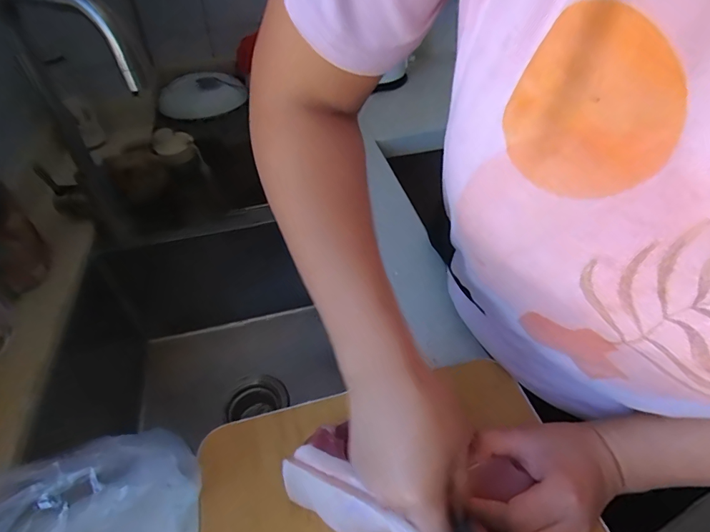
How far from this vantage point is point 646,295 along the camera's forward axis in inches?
6.84

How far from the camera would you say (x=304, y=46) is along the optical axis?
25.1 cm

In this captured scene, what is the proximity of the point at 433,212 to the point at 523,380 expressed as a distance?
1.622ft

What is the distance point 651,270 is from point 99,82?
0.915 meters

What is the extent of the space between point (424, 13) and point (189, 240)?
1.638ft

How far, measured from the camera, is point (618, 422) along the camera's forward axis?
1.041ft

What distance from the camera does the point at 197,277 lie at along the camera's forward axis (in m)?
0.665

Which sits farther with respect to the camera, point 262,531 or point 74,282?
point 74,282

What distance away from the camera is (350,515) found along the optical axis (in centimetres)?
30.1

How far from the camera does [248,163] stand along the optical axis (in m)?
0.866

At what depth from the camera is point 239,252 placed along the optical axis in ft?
2.196

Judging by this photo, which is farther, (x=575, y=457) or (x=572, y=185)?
(x=575, y=457)

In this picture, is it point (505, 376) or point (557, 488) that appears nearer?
point (557, 488)

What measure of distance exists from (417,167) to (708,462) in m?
0.640

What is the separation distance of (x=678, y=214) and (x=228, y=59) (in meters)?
0.909

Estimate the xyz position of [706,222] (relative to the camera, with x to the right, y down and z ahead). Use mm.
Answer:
(126, -16, 157)

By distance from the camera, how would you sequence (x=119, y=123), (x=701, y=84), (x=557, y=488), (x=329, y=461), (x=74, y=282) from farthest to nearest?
(x=119, y=123), (x=74, y=282), (x=329, y=461), (x=557, y=488), (x=701, y=84)

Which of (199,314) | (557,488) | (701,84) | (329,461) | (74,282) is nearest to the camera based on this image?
(701,84)

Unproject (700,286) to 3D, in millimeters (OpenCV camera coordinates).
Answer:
(129, 8, 162)

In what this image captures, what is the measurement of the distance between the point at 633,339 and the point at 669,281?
30 millimetres

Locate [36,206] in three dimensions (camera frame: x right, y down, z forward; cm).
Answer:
(-43.7, -8.2, 59.5)

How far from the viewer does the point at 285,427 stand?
0.386 metres

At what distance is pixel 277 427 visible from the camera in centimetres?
38.5
